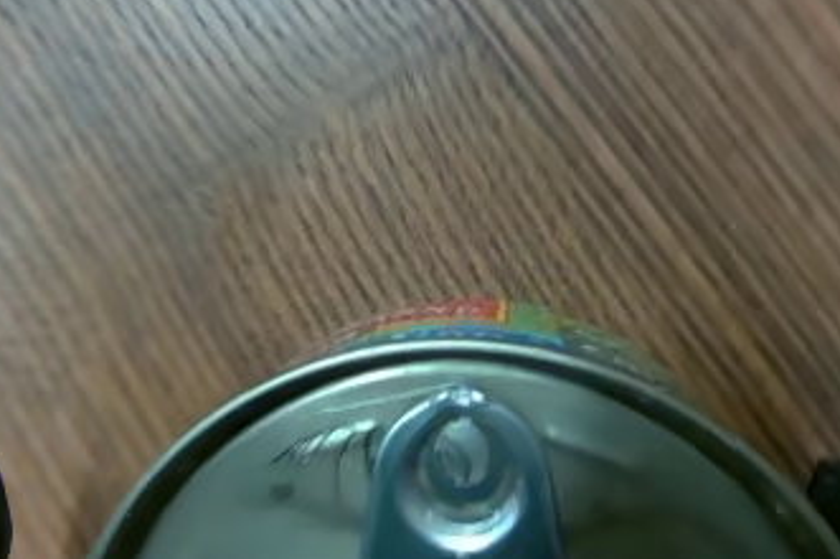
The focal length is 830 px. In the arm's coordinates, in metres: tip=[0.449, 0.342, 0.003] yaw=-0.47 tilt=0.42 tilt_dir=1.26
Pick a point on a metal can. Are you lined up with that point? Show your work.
Metal can: pixel (465, 491)
Going straight down, the gripper lands at: (401, 498)
Error right in the picture ≈ 0.008 m
Error up in the picture ≈ 0.009 m
Picture right, in the arm's axes = (cos(yaw), sin(yaw)) = (cos(-0.47), sin(-0.47)) = (0.892, -0.453)
Picture up, in the arm's axes = (-sin(yaw), cos(yaw)) = (0.453, 0.892)
Move = error right · picture right + error up · picture up = 0.008 · (0.892, -0.453) + 0.009 · (0.453, 0.892) = (0.011, 0.004) m
New position = tip + move = (0.449, 0.342) + (0.011, 0.004) = (0.460, 0.346) m
Length of the move = √(0.011² + 0.004²) = 0.012 m
Lined up (within 0.02 m)? 0.012 < 0.02, so yes
